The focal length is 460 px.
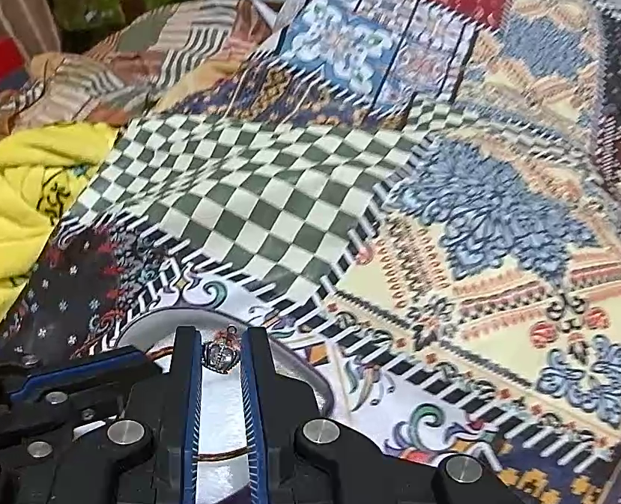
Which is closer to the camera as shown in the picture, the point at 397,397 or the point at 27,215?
the point at 397,397

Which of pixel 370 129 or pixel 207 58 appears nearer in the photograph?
pixel 370 129

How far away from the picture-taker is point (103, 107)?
0.72 meters

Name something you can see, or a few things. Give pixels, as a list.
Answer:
- small silver pendant (222, 355)

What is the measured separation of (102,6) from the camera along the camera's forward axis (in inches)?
50.07

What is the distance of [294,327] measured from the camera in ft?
0.77

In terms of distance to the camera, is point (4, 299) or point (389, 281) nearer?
point (389, 281)

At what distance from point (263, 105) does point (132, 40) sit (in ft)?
2.29

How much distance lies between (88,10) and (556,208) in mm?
1603

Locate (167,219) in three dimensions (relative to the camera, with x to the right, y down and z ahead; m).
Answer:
(-0.084, -0.019, 0.264)

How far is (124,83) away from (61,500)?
2.952 ft

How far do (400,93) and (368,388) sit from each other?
1.207 feet

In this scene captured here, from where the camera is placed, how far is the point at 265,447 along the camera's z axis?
79mm

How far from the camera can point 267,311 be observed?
240 millimetres

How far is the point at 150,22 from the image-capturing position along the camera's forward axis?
0.96 metres

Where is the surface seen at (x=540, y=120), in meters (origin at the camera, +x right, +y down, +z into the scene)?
(0.256, -0.134, 0.444)

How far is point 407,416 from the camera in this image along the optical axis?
0.21 meters

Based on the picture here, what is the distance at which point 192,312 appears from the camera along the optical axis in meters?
0.21
